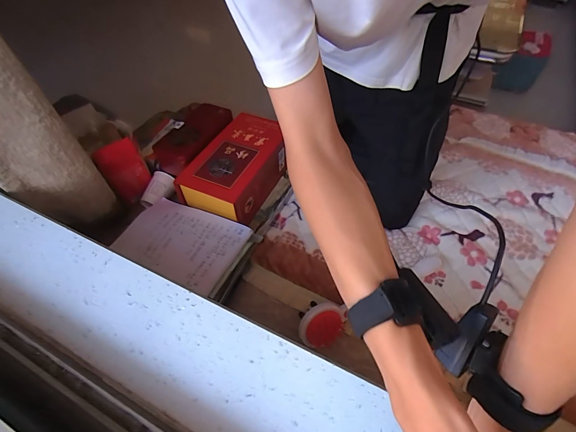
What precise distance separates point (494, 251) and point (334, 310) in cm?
41.3

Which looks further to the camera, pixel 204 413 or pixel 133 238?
pixel 133 238

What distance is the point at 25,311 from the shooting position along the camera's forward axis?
0.40 metres

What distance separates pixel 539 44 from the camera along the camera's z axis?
1.52 meters

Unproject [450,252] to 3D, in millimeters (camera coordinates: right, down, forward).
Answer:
(374, 84, 716)

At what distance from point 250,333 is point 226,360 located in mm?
38

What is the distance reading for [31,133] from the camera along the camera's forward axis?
0.49m

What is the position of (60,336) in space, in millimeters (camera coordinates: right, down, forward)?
(-275, 145, 376)

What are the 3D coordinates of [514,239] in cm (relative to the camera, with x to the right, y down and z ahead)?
(52.4, 5.5, 72.0)

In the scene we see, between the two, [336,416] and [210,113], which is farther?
[210,113]

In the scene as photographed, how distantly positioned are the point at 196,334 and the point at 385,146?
52.3cm

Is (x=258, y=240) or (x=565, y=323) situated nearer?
(x=565, y=323)

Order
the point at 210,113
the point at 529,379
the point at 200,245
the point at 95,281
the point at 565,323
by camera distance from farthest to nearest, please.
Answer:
the point at 210,113
the point at 200,245
the point at 95,281
the point at 529,379
the point at 565,323

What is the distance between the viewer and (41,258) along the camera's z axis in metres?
0.43

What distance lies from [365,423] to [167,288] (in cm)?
27.7

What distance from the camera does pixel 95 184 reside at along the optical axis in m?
0.64

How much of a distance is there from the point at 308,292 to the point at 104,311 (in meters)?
0.40

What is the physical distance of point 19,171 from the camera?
51.0cm

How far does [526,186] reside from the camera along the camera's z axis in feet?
2.66

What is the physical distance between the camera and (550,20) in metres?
1.92

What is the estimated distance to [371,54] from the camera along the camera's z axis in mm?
512

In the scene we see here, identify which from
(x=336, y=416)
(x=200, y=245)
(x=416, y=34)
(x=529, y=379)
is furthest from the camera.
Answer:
(x=200, y=245)

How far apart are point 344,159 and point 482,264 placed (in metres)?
0.57
